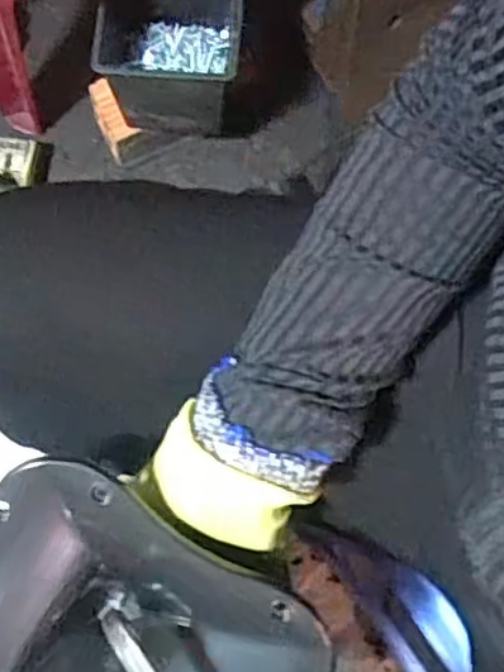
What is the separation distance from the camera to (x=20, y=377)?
1.475 feet

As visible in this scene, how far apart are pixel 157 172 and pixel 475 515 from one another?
1.896 feet

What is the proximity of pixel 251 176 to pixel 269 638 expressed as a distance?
594 mm

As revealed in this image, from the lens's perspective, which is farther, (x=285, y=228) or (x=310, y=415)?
(x=285, y=228)

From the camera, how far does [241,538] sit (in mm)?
397

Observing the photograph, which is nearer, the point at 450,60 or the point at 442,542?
the point at 450,60

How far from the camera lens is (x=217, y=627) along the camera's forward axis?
1.287 ft

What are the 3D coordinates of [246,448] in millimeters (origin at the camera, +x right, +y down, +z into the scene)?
(-3, 52, 368)

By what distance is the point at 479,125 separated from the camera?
0.339 meters

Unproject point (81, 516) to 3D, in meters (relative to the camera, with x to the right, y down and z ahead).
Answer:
(-0.081, 0.086, 0.370)

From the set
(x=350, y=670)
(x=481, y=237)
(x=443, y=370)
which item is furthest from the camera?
(x=350, y=670)

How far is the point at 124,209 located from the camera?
45.2 cm

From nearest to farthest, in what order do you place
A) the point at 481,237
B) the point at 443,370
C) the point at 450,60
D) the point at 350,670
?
the point at 450,60, the point at 481,237, the point at 443,370, the point at 350,670

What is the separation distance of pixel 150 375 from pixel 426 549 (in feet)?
0.599

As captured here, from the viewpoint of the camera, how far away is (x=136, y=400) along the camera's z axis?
45.7 cm

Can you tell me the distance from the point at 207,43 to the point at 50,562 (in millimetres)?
559

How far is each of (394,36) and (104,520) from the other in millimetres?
472

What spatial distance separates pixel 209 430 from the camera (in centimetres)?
37.6

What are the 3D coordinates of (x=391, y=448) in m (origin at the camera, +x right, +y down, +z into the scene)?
(0.074, 0.060, 0.430)

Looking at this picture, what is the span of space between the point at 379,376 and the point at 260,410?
0.202 ft

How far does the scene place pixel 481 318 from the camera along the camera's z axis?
16.12 inches

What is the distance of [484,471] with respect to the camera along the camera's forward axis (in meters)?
0.373

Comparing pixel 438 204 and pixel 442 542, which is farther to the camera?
pixel 442 542
